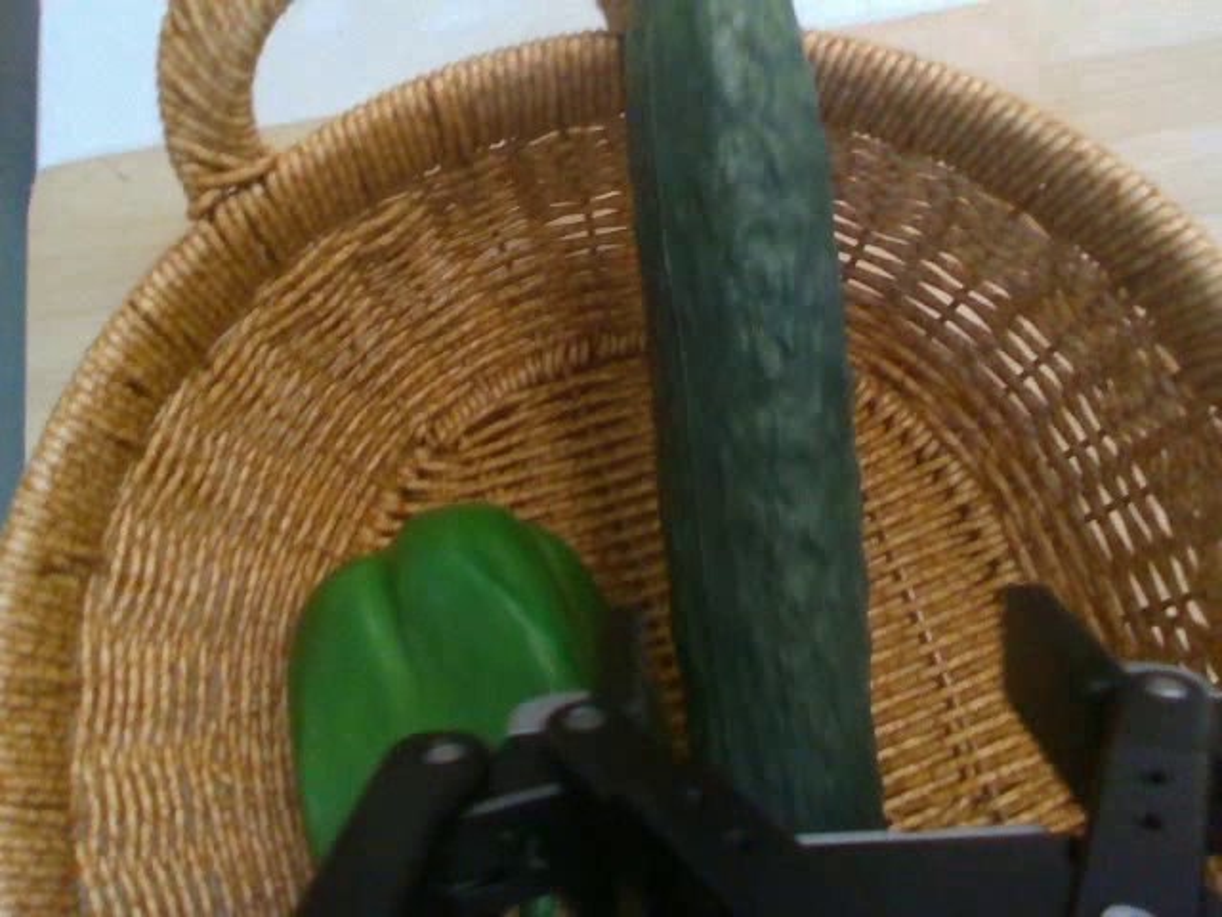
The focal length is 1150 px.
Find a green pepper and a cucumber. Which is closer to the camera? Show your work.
Green pepper: pixel (438, 633), depth ≈ 22.6 cm
Cucumber: pixel (745, 384), depth ≈ 17.0 cm
Compare the depths: 17.0 < 22.6
Answer: cucumber
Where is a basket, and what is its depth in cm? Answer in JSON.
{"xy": [287, 384], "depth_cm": 27.3}
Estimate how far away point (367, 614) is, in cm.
23.2
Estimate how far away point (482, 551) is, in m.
0.23
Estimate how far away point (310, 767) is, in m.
0.23
